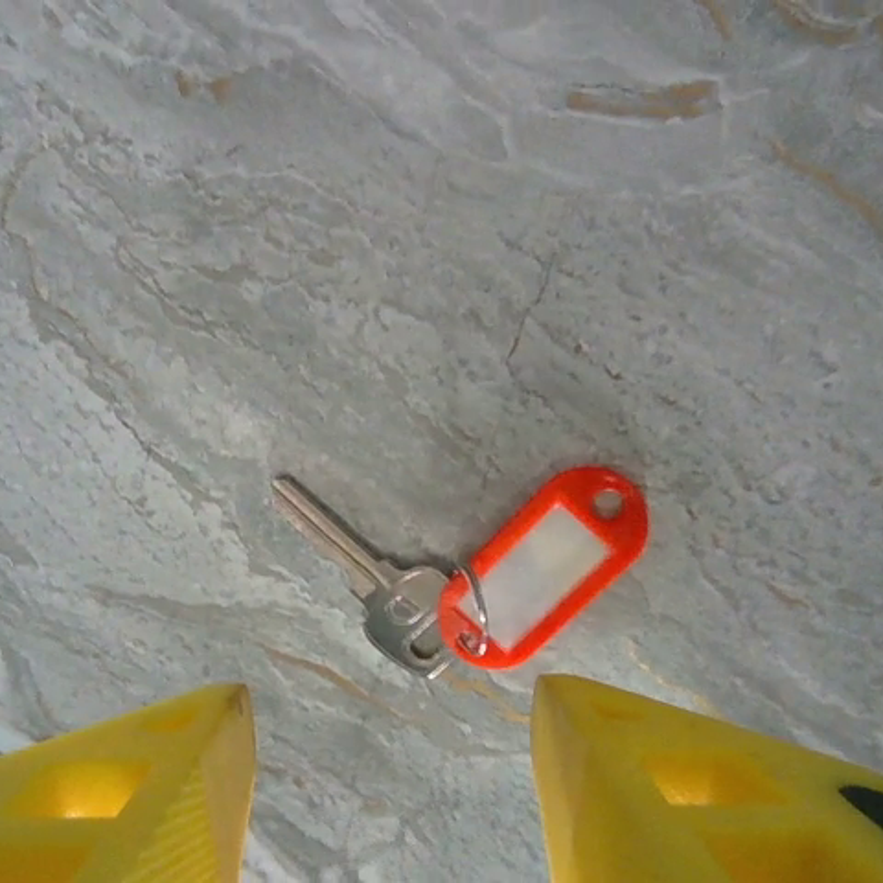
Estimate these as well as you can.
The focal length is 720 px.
Locate the silver key with one point. -> column 355, row 561
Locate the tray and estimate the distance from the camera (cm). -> I can't tell, because I don't see any tray.
